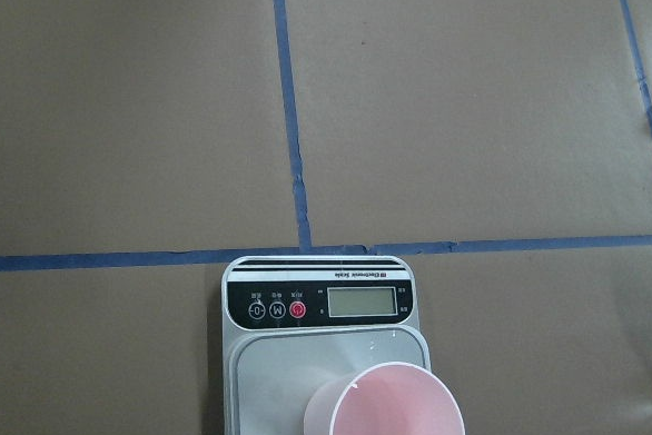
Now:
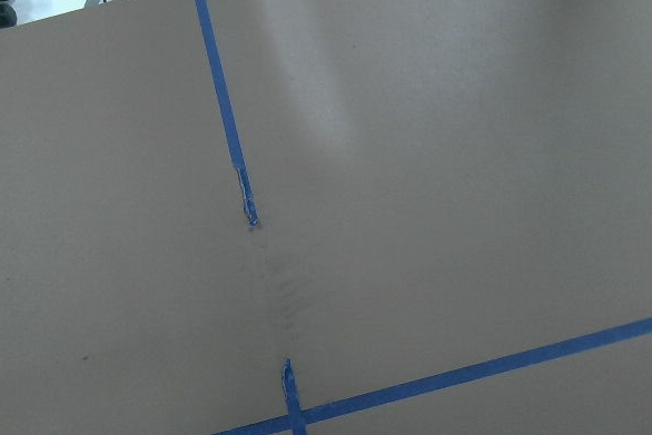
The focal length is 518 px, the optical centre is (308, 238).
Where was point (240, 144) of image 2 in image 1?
out of view
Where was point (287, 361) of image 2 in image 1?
out of view
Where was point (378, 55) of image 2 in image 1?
out of view
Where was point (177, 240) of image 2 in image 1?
out of view
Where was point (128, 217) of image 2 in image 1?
out of view
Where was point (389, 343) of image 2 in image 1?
out of view
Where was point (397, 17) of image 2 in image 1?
out of view
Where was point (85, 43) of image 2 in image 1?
out of view
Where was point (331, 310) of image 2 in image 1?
out of view
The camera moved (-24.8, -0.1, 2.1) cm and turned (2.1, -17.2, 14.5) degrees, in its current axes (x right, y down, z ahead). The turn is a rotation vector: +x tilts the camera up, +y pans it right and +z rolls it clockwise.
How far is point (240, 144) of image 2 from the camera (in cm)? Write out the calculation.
Match in image 1: out of view, so can't triangulate
Depth by eye ≈ 43.5 cm
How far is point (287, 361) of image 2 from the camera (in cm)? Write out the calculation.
Match in image 1: out of view, so can't triangulate
Depth by eye ≈ 37.9 cm
